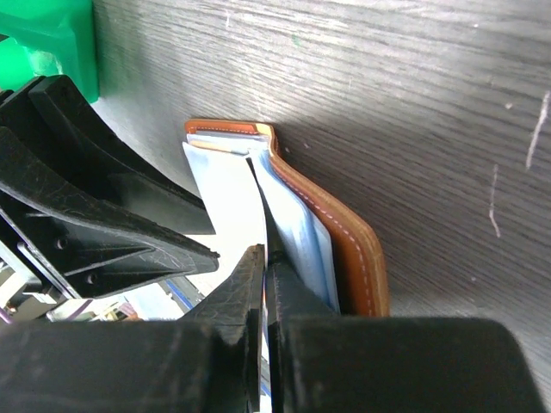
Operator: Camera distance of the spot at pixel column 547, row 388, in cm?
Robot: 11 centimeters
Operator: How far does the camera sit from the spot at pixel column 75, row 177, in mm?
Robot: 206 millimeters
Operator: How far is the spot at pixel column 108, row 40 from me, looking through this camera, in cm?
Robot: 23 centimeters
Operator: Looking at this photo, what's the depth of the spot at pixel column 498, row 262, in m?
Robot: 0.10 meters
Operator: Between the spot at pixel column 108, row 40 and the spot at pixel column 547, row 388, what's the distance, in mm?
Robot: 269 millimeters
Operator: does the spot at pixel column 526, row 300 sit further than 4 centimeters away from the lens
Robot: yes
